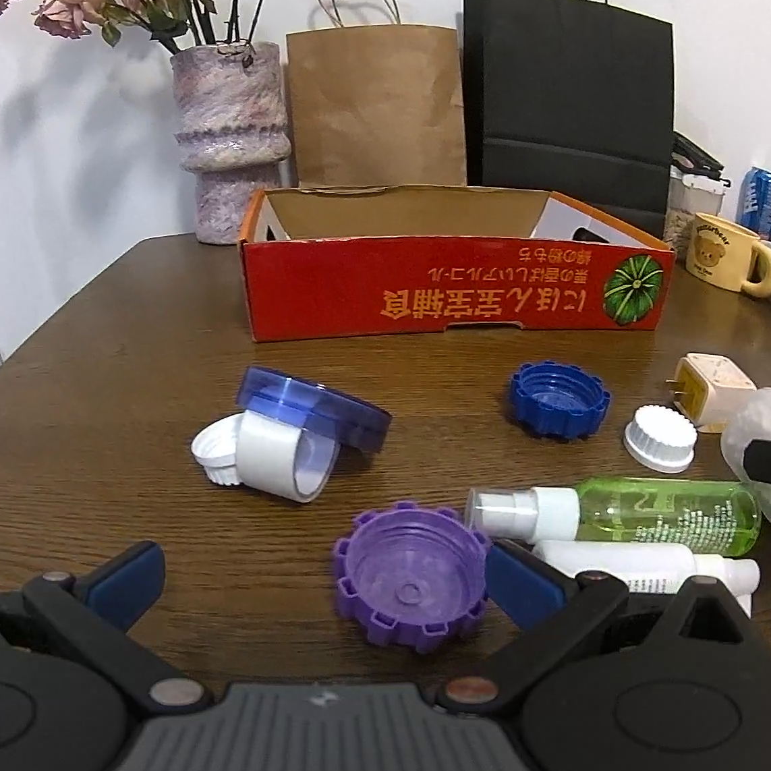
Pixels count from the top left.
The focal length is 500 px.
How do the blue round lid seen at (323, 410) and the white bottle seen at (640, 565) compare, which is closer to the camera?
the white bottle

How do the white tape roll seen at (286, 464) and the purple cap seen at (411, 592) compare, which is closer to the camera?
the purple cap

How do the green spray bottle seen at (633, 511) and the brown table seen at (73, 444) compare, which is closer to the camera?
the green spray bottle

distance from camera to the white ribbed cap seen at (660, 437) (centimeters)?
roughly 20.9 cm

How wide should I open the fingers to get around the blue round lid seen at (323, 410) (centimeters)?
roughly 1.8 cm

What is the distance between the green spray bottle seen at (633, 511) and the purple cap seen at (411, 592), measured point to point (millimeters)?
roughly 89 mm

